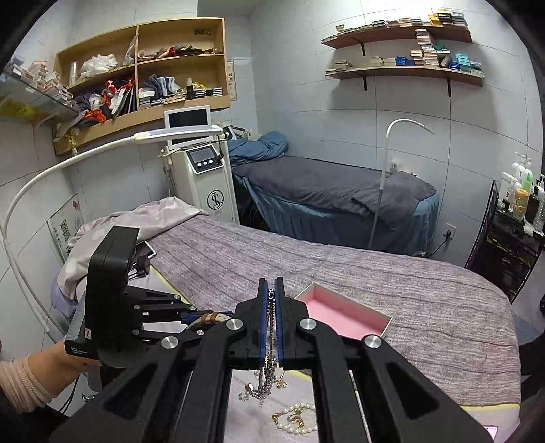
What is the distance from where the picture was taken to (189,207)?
101.6 cm

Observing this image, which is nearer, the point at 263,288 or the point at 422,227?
the point at 263,288

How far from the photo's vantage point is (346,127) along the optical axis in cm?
152.9

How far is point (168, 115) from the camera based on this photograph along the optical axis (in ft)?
3.67

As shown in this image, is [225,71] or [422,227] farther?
[225,71]

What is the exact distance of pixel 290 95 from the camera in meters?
1.89

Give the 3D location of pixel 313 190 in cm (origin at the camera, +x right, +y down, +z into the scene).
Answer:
(23.8, -22.3, 115.6)

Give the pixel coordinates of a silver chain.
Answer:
(269,344)

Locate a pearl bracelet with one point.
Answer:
[300, 424]

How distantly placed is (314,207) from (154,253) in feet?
2.79

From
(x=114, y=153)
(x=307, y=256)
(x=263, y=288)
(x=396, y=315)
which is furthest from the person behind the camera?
(x=114, y=153)

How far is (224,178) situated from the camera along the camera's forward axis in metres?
1.39

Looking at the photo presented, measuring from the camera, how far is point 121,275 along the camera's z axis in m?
0.10

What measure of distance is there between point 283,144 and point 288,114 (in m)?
0.35

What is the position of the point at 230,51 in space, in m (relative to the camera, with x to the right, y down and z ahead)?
(-0.533, -2.286, 1.922)

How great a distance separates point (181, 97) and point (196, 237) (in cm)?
111.5

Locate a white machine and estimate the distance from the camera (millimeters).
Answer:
(201,177), 1255 millimeters

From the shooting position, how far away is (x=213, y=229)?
32.35 inches

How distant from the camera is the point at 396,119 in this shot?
1136mm

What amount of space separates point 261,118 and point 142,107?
169.6 cm
